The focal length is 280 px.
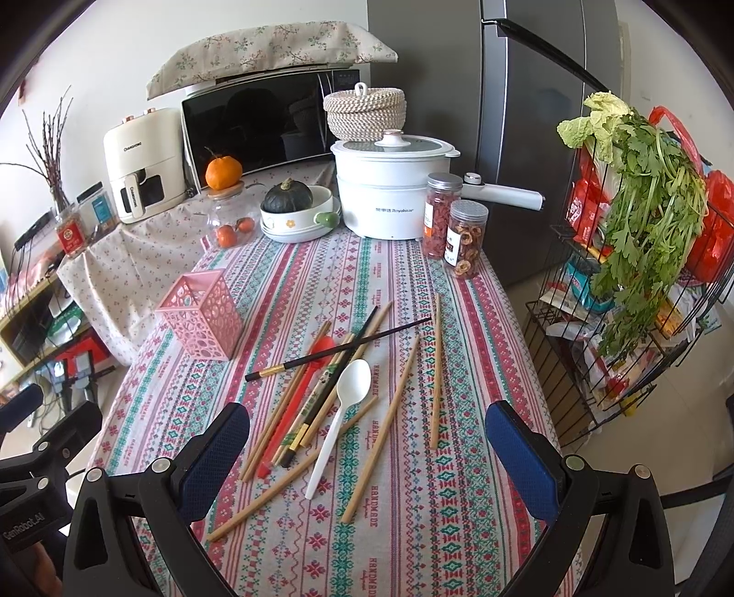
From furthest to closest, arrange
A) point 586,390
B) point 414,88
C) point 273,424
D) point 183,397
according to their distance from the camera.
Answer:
point 414,88 → point 586,390 → point 183,397 → point 273,424

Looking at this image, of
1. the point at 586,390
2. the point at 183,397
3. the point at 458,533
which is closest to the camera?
the point at 458,533

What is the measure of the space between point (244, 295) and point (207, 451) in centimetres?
39.8

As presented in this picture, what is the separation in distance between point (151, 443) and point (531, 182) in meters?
0.93

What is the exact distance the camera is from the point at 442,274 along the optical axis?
450 millimetres

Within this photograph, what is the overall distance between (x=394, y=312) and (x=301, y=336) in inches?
5.18

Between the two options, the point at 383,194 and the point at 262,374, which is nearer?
the point at 262,374

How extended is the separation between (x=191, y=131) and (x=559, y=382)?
0.94 meters

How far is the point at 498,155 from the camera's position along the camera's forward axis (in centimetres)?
49.4

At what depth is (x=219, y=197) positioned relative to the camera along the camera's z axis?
0.47 metres

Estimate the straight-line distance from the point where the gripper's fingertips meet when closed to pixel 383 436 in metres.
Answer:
0.15

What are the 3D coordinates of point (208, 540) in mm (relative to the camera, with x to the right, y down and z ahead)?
(-151, 204, 174)

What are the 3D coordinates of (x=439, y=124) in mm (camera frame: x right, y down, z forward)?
(186, -527, 598)

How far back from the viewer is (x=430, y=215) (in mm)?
429

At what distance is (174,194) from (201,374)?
0.55 meters

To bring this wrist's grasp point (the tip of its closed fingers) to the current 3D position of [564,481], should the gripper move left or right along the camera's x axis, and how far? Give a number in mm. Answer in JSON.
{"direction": "right", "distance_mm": 54}

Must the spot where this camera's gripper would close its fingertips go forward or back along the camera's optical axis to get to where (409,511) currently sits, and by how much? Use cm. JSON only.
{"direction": "forward", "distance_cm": 7.7}

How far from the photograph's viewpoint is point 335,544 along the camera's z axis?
0.19 m

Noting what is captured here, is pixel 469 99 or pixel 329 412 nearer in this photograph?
pixel 329 412

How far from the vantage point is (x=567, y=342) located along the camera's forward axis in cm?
43.9

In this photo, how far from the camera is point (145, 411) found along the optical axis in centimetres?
27.6

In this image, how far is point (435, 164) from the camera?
1.337 ft

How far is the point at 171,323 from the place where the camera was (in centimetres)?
29.3

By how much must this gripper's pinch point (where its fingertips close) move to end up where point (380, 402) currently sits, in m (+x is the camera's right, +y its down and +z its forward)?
(0.011, 0.049, 0.165)

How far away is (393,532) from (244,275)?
1.487ft

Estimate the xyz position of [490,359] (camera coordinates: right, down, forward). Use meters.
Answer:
(0.149, 0.045, 0.324)

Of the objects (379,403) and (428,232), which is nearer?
(379,403)
